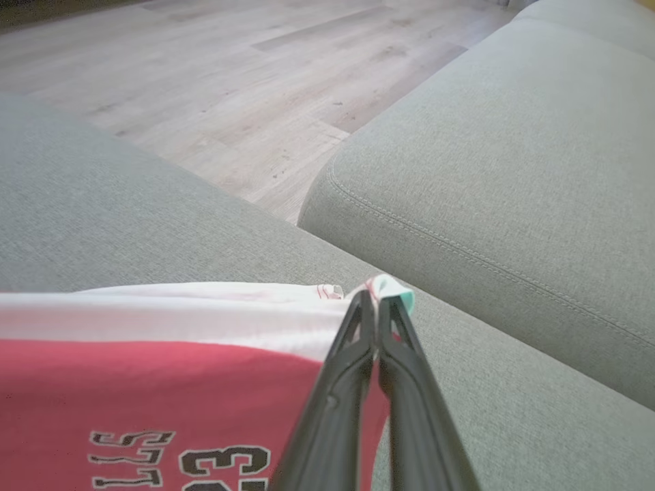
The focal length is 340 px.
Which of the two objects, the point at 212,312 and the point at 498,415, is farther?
the point at 498,415

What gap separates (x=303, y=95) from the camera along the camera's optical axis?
1.282 metres

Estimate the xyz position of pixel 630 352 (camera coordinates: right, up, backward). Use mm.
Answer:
(292, -102, -278)

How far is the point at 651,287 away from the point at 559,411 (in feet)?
0.683

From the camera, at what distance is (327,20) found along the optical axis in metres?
1.900

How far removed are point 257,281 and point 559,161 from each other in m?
0.404

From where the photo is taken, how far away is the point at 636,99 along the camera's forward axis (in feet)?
1.946

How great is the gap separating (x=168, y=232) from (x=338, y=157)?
0.761 feet

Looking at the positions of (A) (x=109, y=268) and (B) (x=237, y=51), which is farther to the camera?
(B) (x=237, y=51)

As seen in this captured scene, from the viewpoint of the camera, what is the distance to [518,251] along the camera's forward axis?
327 millimetres

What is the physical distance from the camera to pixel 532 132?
0.448 metres

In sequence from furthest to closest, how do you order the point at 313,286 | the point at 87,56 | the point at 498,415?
the point at 87,56 → the point at 313,286 → the point at 498,415

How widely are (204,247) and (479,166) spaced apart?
0.318m

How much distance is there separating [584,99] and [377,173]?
45.2cm

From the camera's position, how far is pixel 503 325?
1.078 ft

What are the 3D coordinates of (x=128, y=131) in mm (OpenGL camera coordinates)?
(-573, 330, -1073)

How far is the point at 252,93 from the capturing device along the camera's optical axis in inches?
49.93

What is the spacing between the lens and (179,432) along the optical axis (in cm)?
11.8

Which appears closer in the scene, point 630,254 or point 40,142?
point 630,254

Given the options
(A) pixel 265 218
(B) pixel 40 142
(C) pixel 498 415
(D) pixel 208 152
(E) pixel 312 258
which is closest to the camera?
(C) pixel 498 415

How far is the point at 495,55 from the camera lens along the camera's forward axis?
687 mm

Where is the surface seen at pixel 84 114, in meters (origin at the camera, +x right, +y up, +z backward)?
(-0.725, 0.393, -1.119)

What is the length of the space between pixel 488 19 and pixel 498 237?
8.577ft
